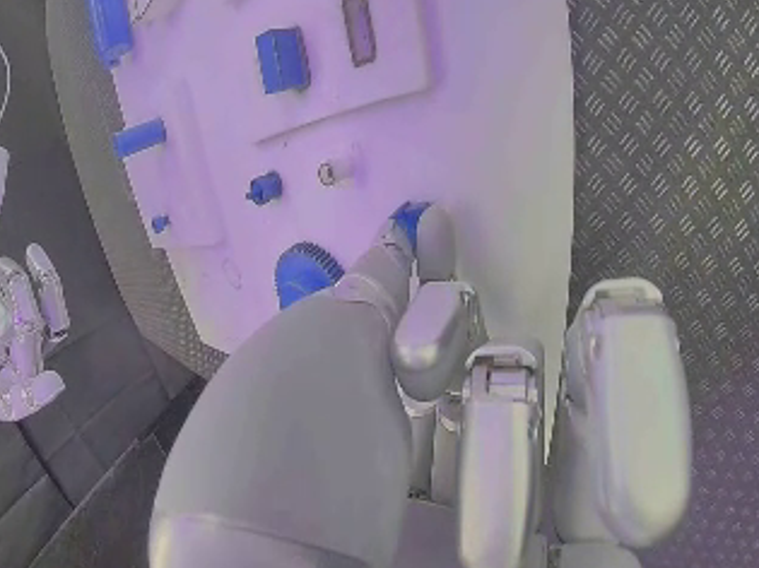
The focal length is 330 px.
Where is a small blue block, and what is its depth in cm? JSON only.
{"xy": [283, 54], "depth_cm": 11.9}
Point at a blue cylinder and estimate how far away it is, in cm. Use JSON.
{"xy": [150, 135], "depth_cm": 19.2}
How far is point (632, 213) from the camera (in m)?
0.10
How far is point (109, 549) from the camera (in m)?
0.60
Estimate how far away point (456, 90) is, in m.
0.11
